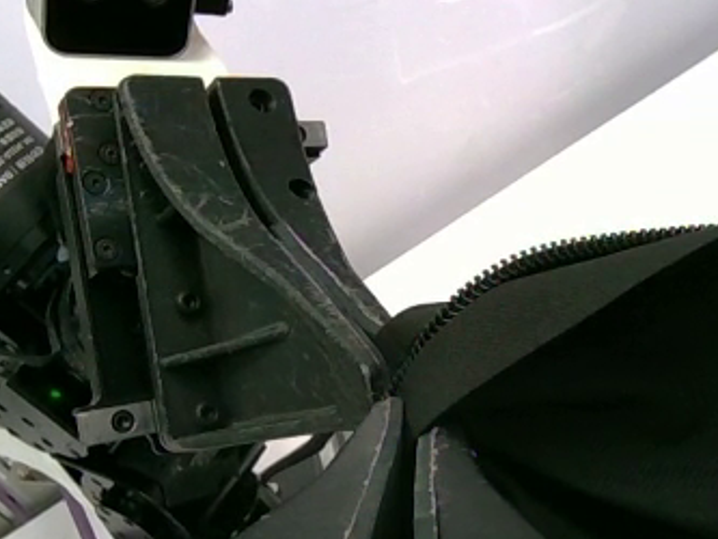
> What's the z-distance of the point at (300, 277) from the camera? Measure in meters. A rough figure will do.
Around 0.20 meters
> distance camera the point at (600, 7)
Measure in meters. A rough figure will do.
Around 0.70 meters
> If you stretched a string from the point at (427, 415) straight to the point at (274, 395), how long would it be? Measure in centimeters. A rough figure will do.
Around 6 centimeters
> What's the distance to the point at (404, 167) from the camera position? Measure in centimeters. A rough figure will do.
Around 73 centimeters
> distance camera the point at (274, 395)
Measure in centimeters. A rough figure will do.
Around 21 centimeters
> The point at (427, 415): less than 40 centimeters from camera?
Yes
